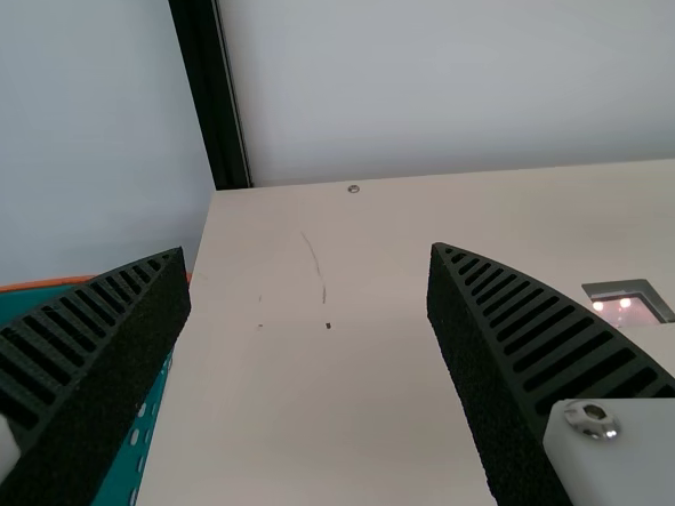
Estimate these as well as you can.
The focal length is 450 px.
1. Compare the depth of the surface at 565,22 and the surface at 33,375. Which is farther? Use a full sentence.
Of the surface at 565,22 and the surface at 33,375, the one with the larger depth is the surface at 565,22.
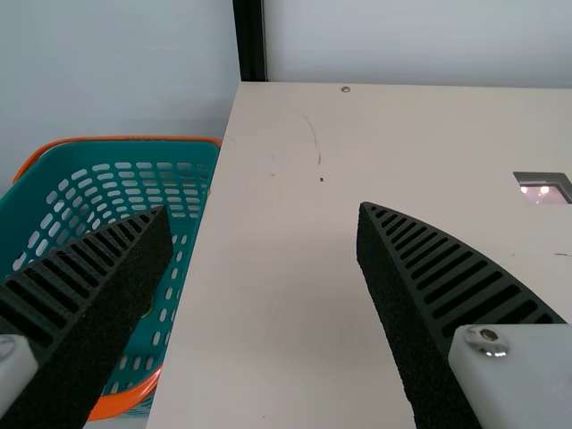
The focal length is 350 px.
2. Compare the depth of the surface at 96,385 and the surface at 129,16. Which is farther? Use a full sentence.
Of the surface at 96,385 and the surface at 129,16, the one with the larger depth is the surface at 129,16.
